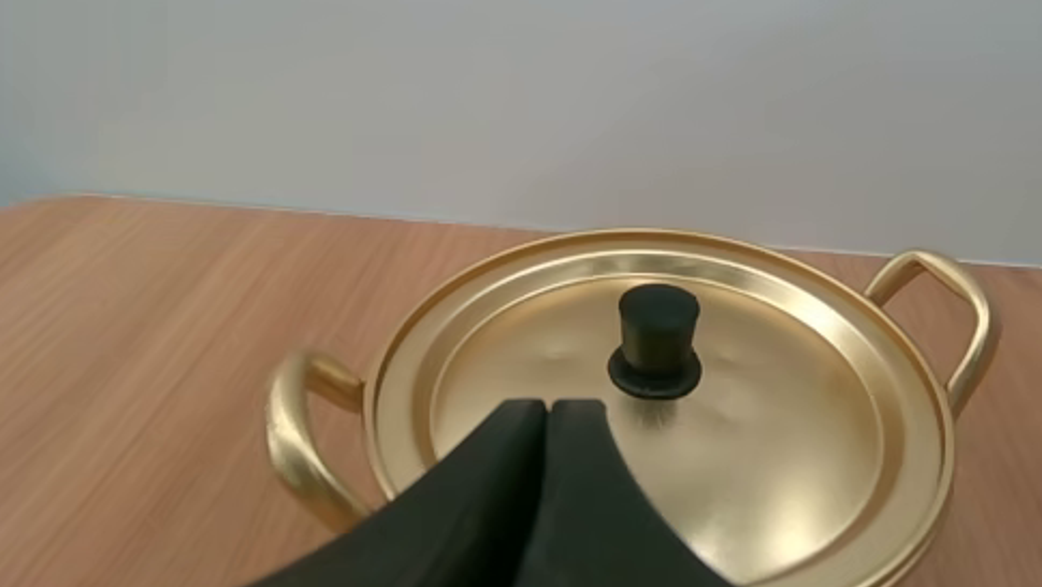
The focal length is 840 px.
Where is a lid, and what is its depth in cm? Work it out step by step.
Position in the image: (783, 422)
Opposite edges: (406, 320), (949, 486)
Size in pixels = √((949 - 406)² + (486 - 320)²) = 568 px
True size ≈ 15.7 cm
Distance from the camera = focal length · true size / size in pixels = 840 · 15.7 / 568 = 23.2 cm
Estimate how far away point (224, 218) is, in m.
0.44
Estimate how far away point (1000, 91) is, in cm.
39.5
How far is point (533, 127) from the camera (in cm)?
41.7
